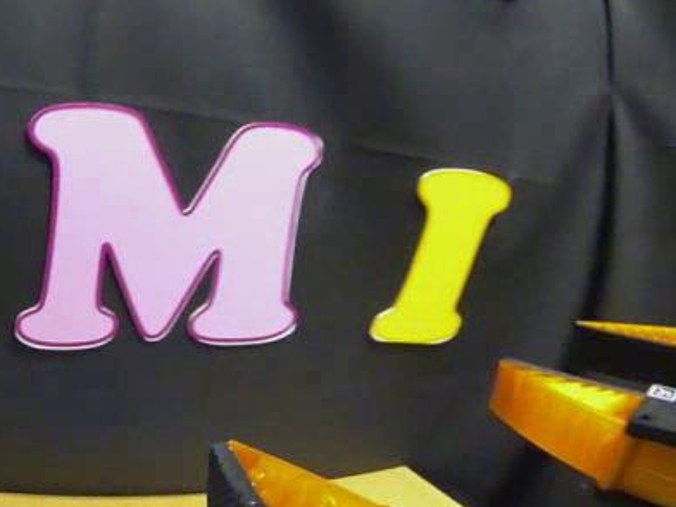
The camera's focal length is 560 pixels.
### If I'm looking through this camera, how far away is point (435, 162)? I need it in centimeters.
~75.3 centimetres

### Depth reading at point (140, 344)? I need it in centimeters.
~61.6 centimetres

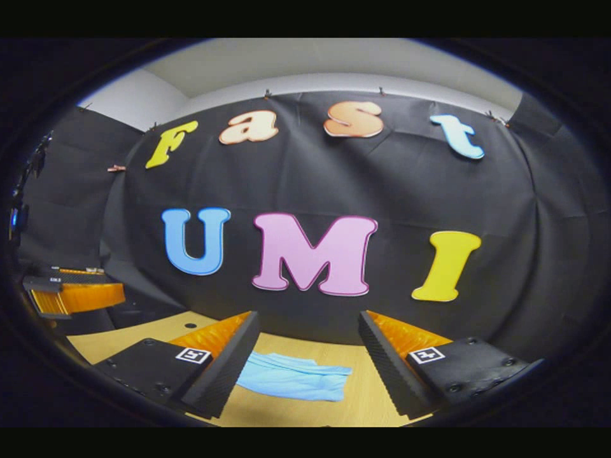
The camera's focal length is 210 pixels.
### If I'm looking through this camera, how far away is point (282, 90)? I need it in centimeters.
~73.1 centimetres

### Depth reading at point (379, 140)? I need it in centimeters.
~52.6 centimetres

